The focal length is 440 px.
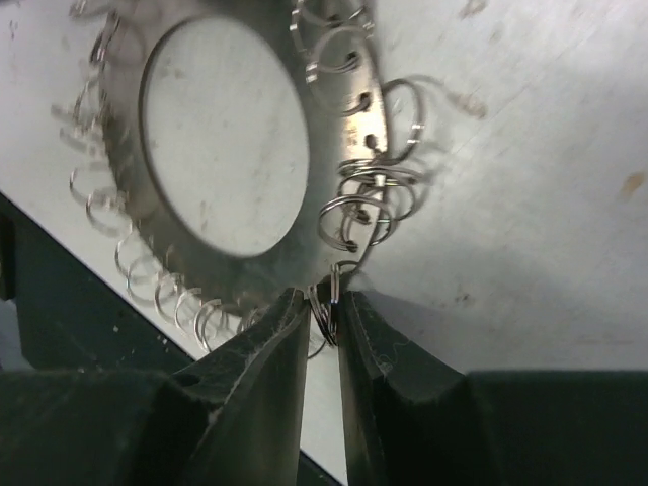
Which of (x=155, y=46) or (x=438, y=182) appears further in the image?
(x=155, y=46)

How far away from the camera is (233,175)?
0.165 m

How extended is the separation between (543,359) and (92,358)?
0.880 feet

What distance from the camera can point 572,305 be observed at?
0.367 feet

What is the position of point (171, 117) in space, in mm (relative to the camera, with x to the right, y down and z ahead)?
(-61, -50, 175)

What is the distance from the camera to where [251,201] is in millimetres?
164

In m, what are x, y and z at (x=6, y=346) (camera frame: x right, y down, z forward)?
(-0.265, 0.087, 0.368)

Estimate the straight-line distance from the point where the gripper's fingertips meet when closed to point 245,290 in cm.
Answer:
4.4

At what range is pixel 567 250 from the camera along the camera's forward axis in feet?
0.357

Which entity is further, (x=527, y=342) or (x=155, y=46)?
(x=155, y=46)

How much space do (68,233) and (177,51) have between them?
0.145 meters

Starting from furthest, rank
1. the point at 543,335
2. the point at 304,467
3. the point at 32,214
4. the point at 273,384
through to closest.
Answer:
the point at 32,214 > the point at 304,467 > the point at 543,335 > the point at 273,384

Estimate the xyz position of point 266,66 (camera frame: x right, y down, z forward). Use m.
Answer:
(-0.019, -0.057, 0.143)

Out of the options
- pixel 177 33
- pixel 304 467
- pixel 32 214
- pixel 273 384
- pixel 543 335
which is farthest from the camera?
pixel 32 214

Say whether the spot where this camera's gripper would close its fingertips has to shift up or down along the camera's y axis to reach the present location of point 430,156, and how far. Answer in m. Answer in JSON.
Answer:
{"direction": "up", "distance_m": 0.042}

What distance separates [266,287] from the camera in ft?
0.567

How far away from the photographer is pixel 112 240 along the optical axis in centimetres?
22.7

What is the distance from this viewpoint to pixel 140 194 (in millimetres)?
202

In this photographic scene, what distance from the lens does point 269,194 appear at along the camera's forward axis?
0.158m

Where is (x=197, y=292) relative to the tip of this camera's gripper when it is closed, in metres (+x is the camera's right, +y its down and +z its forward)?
(-0.056, 0.004, 0.049)

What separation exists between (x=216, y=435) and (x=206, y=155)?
0.447 ft

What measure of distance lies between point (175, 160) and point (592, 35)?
0.149 m

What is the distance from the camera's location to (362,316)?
0.369 feet

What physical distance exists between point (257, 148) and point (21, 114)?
0.567 ft

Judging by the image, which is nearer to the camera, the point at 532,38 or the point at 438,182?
the point at 532,38

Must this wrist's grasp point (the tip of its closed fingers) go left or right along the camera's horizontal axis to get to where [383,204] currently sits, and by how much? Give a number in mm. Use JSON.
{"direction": "right", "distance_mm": 18}

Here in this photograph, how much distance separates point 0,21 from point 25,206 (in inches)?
4.11
